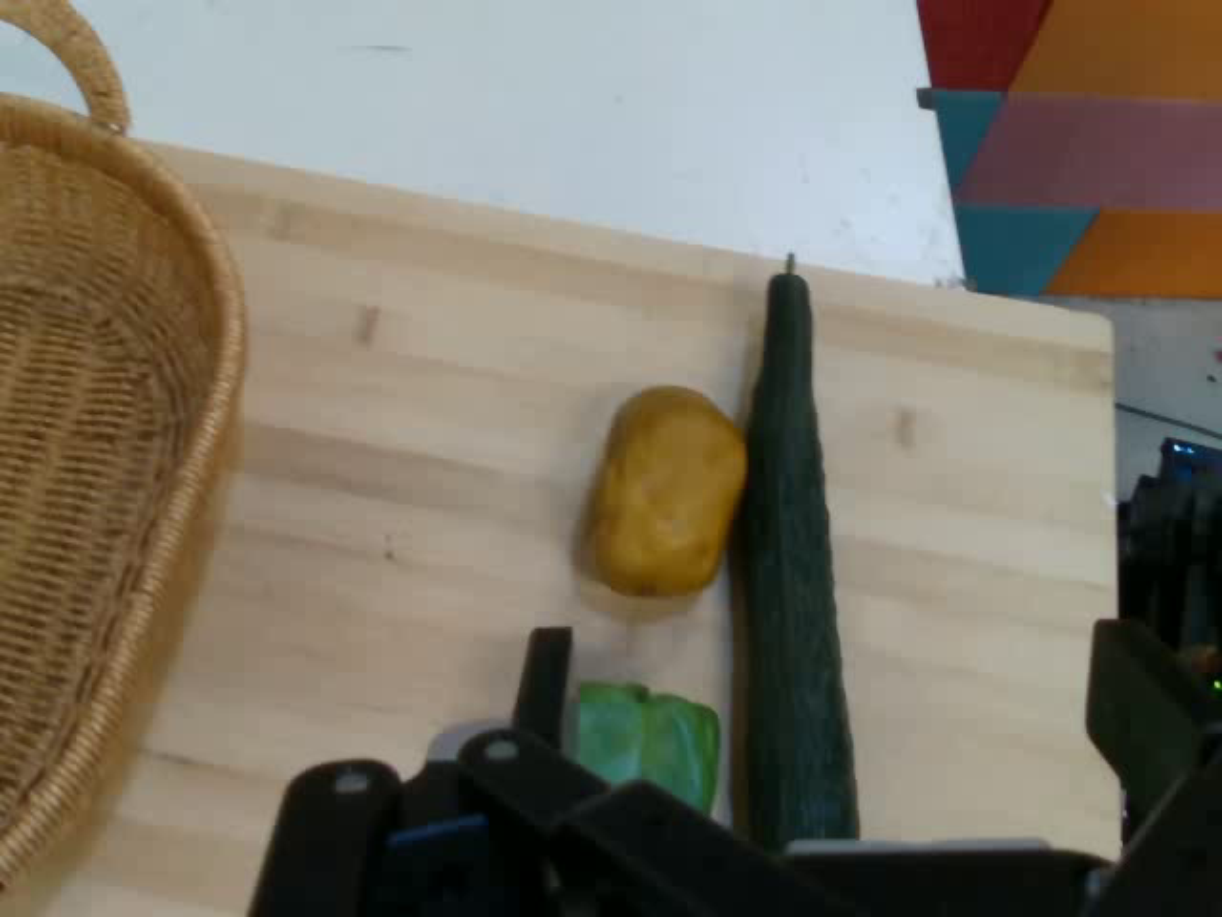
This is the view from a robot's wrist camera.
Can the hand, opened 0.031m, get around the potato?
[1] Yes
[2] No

[2]

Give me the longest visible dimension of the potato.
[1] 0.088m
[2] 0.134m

[1]

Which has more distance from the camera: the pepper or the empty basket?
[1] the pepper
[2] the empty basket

[2]

